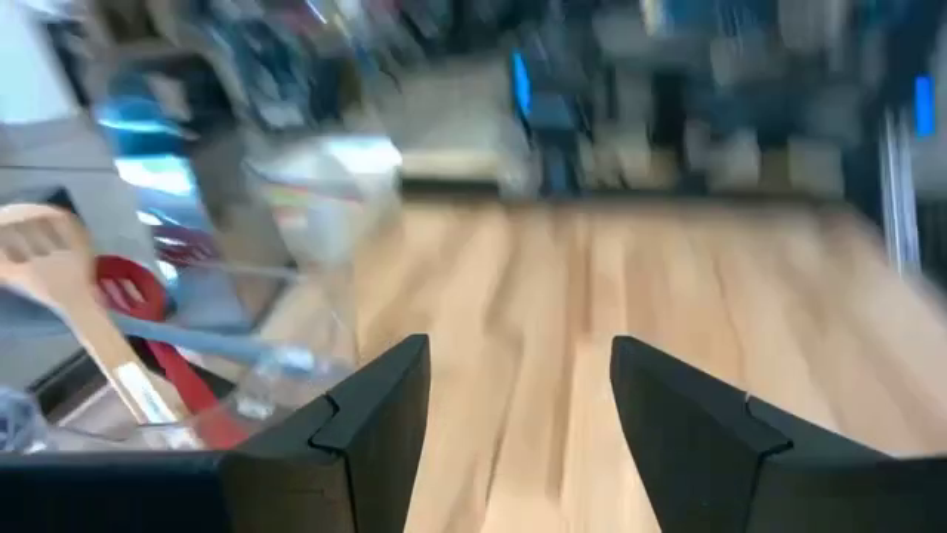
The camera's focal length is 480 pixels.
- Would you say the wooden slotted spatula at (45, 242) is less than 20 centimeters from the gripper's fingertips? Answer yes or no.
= no
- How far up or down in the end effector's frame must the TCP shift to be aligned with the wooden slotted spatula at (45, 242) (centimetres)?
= 4.3 down
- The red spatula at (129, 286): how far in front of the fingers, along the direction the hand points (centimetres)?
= 27.3
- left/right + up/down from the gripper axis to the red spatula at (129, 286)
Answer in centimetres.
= 30.4 left and 9.3 down
